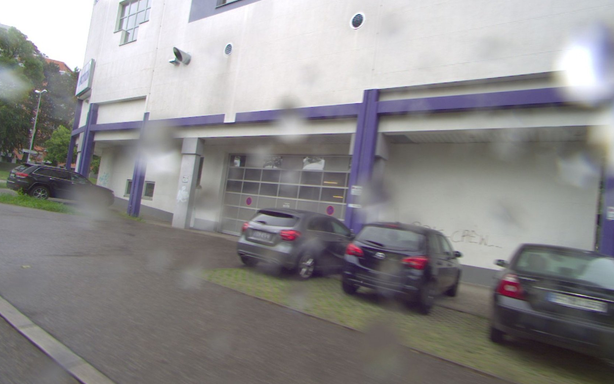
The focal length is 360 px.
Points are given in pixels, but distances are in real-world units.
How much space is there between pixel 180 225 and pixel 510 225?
14.5 m

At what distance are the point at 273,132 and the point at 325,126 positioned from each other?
2.60 meters

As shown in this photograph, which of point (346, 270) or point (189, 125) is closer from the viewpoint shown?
point (346, 270)

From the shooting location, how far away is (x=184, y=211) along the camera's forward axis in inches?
713

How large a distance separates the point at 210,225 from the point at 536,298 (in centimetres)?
1718

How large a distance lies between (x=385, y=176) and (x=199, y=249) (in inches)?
290

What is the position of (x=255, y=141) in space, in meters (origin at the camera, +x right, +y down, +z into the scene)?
(-2.39, -2.29, 17.24)

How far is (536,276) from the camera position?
4220 mm

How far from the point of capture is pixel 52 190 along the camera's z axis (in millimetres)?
18421

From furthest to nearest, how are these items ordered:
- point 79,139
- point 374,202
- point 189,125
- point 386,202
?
point 79,139 > point 189,125 > point 386,202 > point 374,202

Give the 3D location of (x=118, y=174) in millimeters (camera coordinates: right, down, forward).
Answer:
(-13147, -1142, 25883)

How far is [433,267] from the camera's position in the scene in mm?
5962

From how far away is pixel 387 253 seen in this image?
248 inches

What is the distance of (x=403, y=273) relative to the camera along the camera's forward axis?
599cm

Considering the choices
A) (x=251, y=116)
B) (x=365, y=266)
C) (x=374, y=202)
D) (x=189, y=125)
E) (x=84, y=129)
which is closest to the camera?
(x=365, y=266)

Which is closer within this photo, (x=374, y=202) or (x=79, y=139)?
(x=374, y=202)

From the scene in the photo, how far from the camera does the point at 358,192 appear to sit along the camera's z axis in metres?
12.1

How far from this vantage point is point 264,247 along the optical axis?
7657mm

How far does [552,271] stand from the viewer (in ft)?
13.9

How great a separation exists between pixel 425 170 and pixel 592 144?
490 centimetres

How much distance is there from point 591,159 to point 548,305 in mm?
8530

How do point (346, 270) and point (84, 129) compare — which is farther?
point (84, 129)

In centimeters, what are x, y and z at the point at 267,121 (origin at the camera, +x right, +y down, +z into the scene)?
(-160, -280, 1503)
